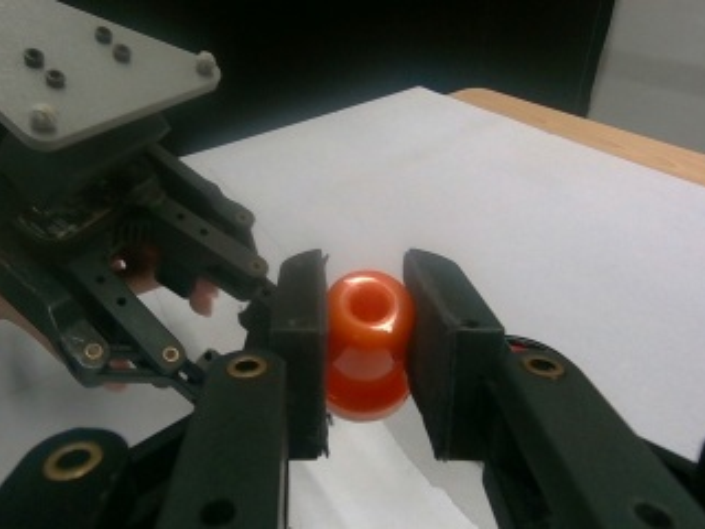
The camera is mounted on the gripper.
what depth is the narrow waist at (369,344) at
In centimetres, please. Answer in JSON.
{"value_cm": 9.1}
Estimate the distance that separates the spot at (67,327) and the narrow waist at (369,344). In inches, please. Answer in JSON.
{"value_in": 3.9}
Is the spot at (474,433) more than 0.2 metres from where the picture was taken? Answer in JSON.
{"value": false}
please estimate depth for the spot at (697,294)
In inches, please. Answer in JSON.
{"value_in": 11.3}
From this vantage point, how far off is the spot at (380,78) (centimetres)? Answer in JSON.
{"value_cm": 75.9}
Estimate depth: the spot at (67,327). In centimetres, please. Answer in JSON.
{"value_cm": 13.6}
